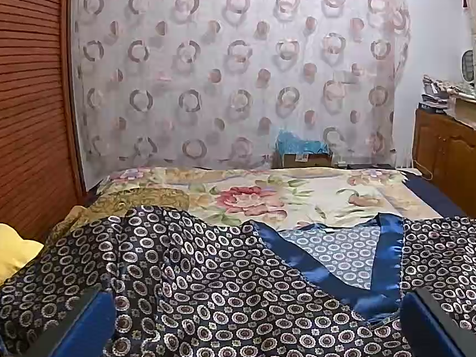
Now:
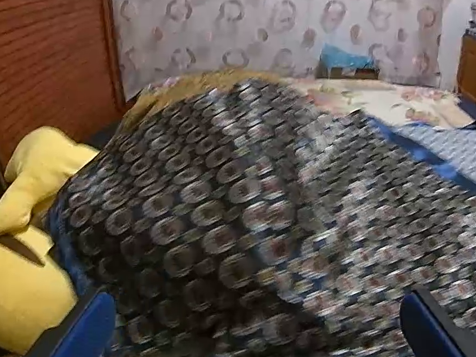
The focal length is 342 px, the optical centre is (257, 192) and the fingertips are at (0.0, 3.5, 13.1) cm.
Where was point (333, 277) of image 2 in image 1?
out of view
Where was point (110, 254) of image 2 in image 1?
[21, 339]
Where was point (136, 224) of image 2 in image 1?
[35, 322]
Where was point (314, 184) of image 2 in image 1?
[179, 295]
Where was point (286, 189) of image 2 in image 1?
[135, 304]
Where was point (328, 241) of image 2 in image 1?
[165, 342]
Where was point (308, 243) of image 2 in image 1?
[147, 343]
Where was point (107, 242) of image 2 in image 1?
[20, 331]
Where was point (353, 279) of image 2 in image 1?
out of view
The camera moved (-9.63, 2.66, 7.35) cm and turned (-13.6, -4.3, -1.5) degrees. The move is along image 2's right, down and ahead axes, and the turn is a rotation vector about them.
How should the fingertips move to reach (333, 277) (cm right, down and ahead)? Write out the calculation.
In image 1: out of view, so can't triangulate
Depth ~ 18.6 cm
Right of the camera ~ 4.3 cm
Down from the camera ~ 4.8 cm
From the fingertips = (right, down, depth) - fingertips = (4.3, 4.8, 18.6) - (0.0, 3.5, 13.1) = (4.3, 1.3, 5.5) cm
Would the fingertips close on that exact spot? no
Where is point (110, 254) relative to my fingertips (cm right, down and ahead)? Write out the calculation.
In image 1: (21, 339)
Lens distortion: too large to triangulate
Depth ~ 17.8 cm
Right of the camera ~ -8.3 cm
Down from the camera ~ 3.5 cm
From the fingertips = (right, down, depth) - fingertips = (-8.3, 3.5, 17.8) - (0.0, 3.5, 13.1) = (-8.3, 0.0, 4.7) cm
Would the fingertips close on that exact spot? no
